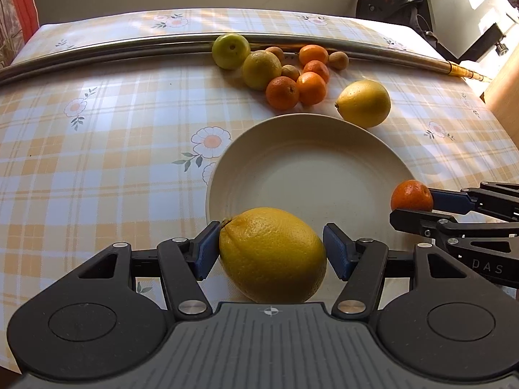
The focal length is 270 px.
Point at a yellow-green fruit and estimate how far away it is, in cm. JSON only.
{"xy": [271, 254], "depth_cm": 11.5}
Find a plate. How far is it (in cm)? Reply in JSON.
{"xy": [322, 169], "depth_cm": 25.8}
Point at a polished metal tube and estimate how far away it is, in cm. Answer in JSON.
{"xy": [155, 45], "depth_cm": 30.5}
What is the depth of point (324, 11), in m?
1.453
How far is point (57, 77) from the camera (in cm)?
27.0
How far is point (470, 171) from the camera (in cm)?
30.9
